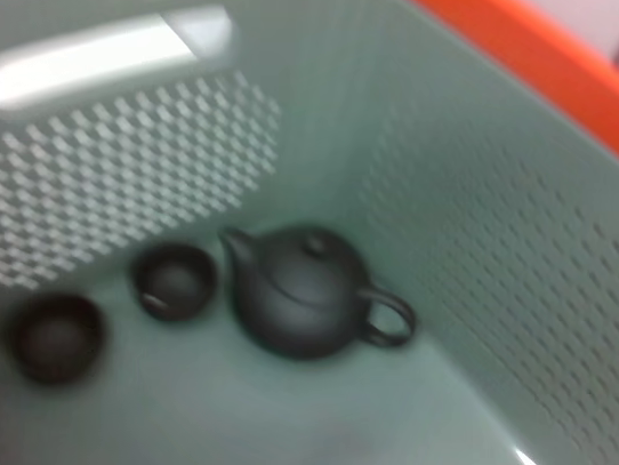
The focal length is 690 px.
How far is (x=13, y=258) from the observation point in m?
0.334

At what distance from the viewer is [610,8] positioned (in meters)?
0.284

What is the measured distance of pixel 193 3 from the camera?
0.986 feet

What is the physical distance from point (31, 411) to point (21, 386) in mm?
15

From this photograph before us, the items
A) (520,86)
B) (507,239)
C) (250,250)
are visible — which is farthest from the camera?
(250,250)

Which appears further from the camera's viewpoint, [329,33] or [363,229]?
[363,229]

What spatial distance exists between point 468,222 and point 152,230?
0.568 feet

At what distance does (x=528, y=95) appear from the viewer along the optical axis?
0.929ft

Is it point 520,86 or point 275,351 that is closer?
point 520,86

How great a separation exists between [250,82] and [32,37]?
0.387 ft

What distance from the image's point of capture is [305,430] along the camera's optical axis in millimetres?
352

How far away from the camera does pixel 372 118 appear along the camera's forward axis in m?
0.361

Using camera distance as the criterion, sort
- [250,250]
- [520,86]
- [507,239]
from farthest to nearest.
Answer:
[250,250] → [507,239] → [520,86]

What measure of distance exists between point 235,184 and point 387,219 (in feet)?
0.300

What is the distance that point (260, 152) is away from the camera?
398mm

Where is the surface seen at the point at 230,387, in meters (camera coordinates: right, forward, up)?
(-0.041, 0.359, -0.081)

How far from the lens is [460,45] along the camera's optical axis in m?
0.299

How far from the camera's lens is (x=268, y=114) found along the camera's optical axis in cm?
37.9

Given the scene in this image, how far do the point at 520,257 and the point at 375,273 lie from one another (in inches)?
4.45

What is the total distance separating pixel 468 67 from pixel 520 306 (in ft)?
0.380

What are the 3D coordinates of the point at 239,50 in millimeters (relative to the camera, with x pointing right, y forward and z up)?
(-34, 338, 89)

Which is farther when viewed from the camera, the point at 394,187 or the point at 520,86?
the point at 394,187

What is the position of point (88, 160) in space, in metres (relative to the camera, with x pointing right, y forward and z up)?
(-0.106, 0.332, 0.034)
